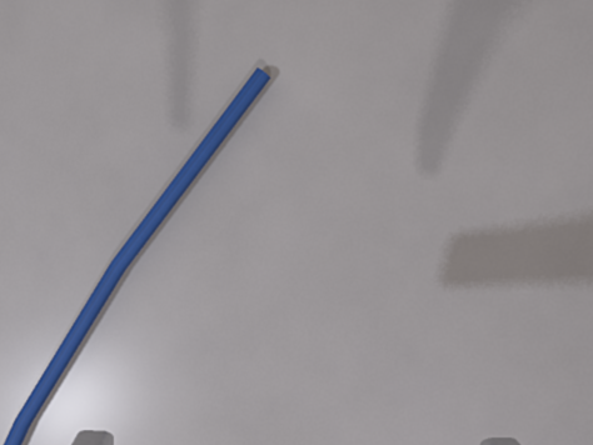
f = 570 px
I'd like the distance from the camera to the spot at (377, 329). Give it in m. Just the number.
0.179
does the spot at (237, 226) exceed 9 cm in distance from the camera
Yes.
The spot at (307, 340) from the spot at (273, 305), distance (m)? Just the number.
0.016
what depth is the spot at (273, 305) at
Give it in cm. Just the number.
18.4
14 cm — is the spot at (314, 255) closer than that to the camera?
No.
